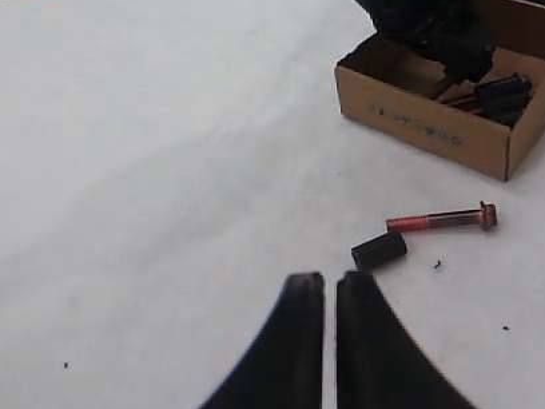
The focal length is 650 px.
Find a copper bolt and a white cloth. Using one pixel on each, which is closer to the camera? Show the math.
Copper bolt: at (484, 217), depth ≈ 43.3 cm
White cloth: at (130, 151), depth ≈ 54.9 cm
Comparison: 43.3 < 54.9
Answer: copper bolt
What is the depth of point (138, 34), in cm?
67.8
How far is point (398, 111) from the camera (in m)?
0.49
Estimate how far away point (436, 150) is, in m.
0.49
